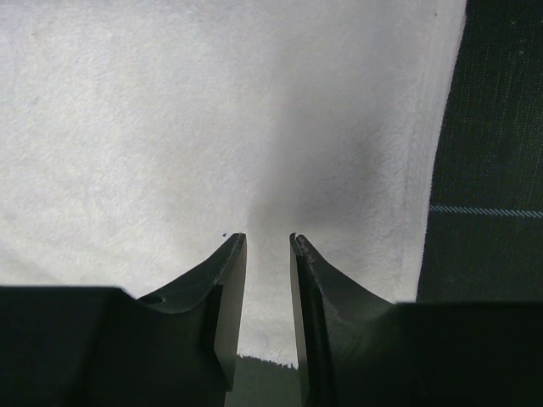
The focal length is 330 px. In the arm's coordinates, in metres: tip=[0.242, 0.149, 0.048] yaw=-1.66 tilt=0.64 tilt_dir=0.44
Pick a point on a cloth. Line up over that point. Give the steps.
Cloth: pixel (168, 126)
Spot straight below the gripper: (291, 215)
Error right in the picture ≈ -0.066 m
Error up in the picture ≈ 0.045 m
Picture right, in the arm's axes = (cos(yaw), sin(yaw)) = (cos(-1.66), sin(-1.66)) = (-0.089, -0.996)
Picture up, in the arm's axes = (-sin(yaw), cos(yaw)) = (0.996, -0.089)
Move = error right · picture right + error up · picture up = -0.066 · (-0.089, -0.996) + 0.045 · (0.996, -0.089) = (0.051, 0.062) m
Goal = tip + move = (0.242, 0.149) + (0.051, 0.062) = (0.293, 0.211) m
Distance to move = √(0.051² + 0.062²) = 0.080 m
Lined up to begin with (within 0.02 m)? 0.080 ≥ 0.02, so no
